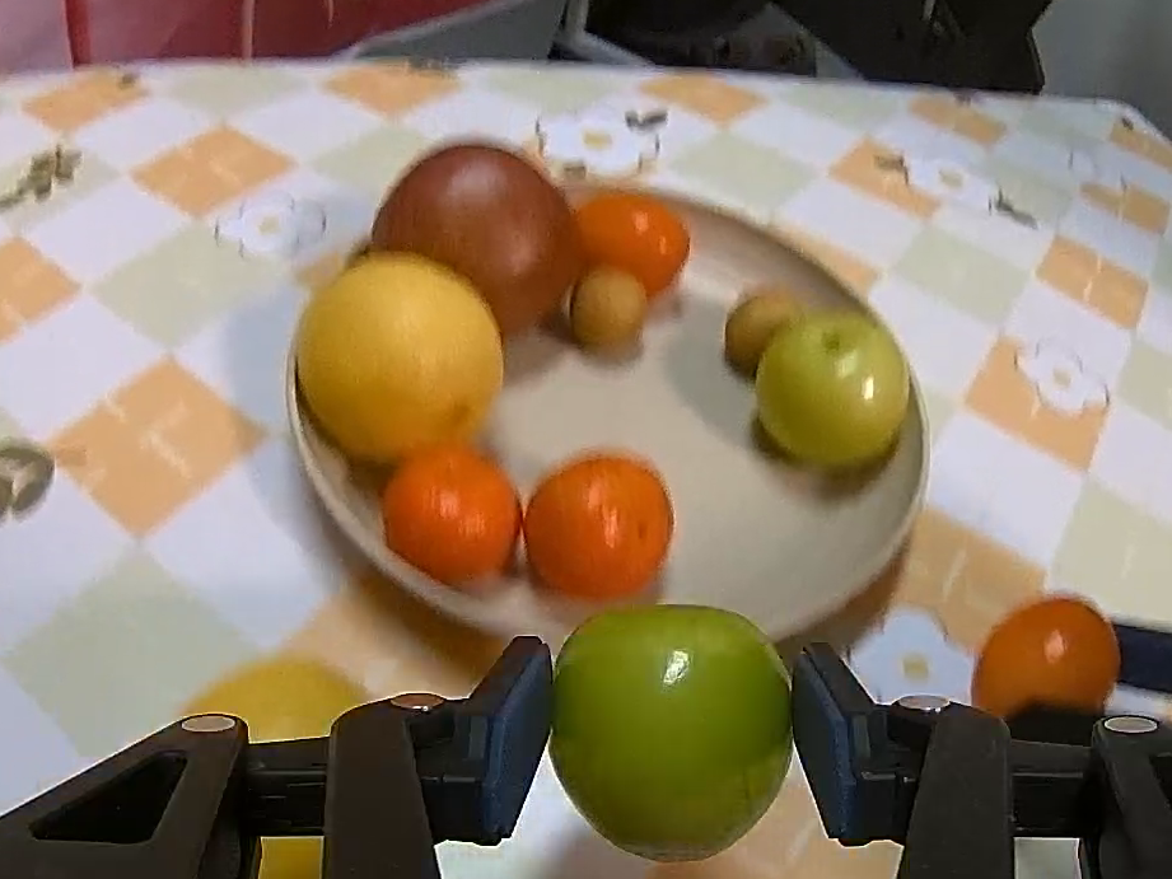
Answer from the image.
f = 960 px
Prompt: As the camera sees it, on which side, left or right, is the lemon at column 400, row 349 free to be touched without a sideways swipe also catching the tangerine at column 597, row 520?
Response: Left

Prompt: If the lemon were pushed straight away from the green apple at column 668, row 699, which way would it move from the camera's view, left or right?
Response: Left

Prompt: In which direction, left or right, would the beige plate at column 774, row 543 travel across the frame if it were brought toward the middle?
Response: Left

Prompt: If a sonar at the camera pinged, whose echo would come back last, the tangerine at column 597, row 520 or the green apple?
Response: The tangerine

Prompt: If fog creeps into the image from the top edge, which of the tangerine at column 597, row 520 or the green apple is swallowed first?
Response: The tangerine

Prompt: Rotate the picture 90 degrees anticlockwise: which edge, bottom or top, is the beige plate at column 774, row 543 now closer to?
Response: Top

